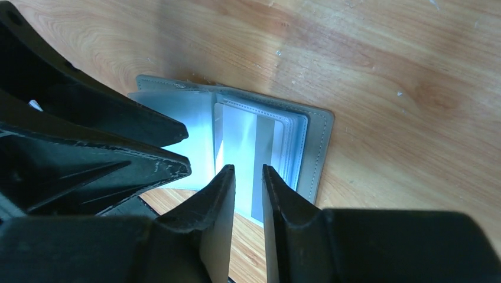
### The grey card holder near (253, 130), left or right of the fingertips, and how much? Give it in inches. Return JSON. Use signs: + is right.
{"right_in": 0.4}

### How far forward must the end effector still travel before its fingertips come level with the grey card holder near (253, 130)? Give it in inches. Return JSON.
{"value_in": 1.2}

